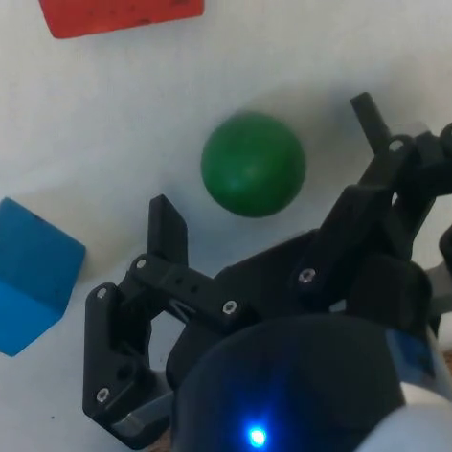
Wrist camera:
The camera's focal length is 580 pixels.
Which side edge, left or right, could the blue cube at (6, 286) reach only after the longer sideways trip?
=> right
Sliding the blue cube at (6, 286) straight sideways in the image until it meets the green ball at (253, 160), which direction would it travel: right or left?
=> right
